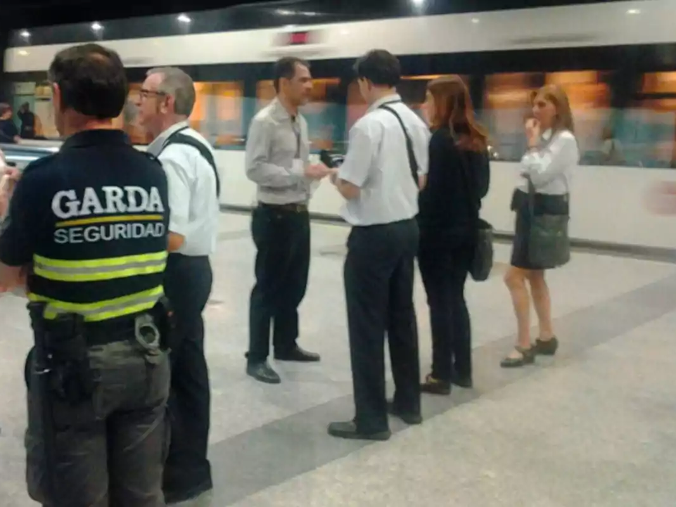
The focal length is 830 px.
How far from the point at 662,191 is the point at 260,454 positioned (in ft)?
19.6

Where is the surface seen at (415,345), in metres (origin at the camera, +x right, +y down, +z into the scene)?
(0.34, 0.40, 3.59)

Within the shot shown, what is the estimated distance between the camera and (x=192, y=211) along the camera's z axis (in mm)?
2733

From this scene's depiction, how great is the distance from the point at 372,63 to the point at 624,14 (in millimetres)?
5139

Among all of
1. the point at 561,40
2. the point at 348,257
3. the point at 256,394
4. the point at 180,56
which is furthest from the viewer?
the point at 180,56

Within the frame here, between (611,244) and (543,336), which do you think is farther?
(611,244)

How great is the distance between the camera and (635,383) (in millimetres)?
4333

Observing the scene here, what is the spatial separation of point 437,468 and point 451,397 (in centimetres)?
86

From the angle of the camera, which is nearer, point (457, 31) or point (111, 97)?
point (111, 97)

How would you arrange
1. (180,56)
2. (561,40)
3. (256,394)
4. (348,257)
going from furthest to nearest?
1. (180,56)
2. (561,40)
3. (256,394)
4. (348,257)

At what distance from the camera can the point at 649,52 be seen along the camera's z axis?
7628 mm

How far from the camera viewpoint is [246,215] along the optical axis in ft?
36.7

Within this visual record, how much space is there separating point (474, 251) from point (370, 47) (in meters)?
4.86

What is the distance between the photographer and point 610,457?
132 inches

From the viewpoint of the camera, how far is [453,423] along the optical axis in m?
3.69

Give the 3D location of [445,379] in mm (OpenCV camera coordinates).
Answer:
(532, 621, 4088)

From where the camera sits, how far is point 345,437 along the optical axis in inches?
137

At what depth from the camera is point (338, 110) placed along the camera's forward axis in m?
9.01

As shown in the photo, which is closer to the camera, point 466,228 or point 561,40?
point 466,228

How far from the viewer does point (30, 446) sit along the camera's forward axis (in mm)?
2016

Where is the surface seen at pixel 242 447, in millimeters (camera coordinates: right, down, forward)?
(-392, 798, 3402)

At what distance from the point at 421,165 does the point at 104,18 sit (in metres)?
1.41

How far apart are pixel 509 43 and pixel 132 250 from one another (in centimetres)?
674
